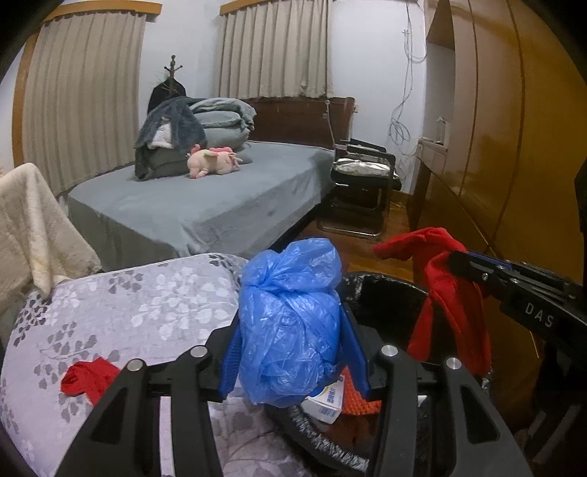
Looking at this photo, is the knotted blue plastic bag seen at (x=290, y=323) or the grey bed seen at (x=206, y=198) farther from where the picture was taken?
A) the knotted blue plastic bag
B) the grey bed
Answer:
B
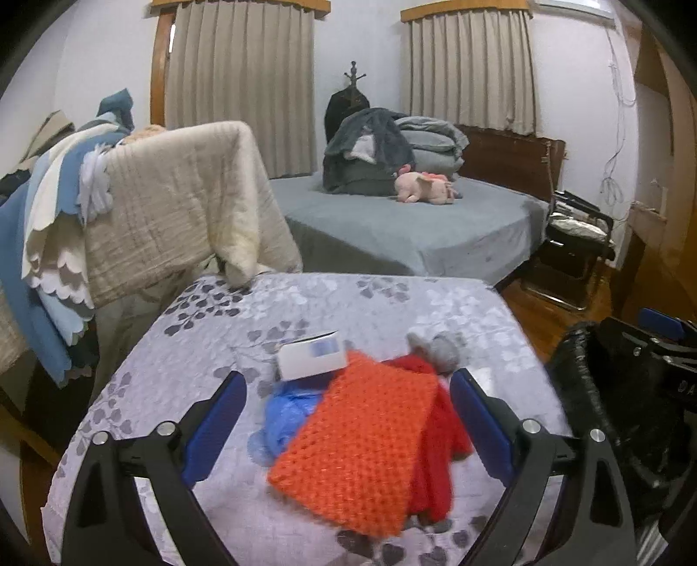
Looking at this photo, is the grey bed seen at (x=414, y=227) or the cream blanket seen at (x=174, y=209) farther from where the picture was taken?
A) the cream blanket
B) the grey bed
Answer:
B
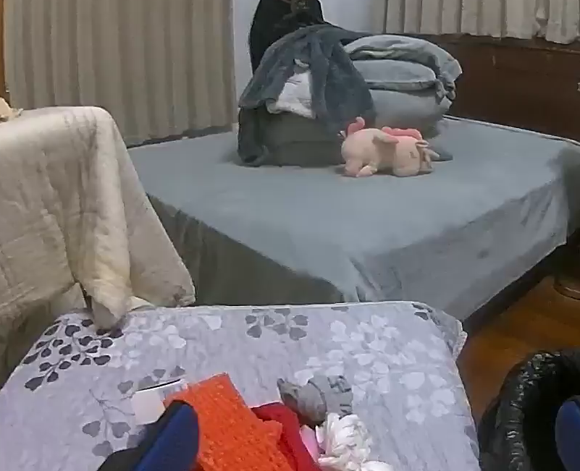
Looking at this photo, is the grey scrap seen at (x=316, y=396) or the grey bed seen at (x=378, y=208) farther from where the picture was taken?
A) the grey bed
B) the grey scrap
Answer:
A
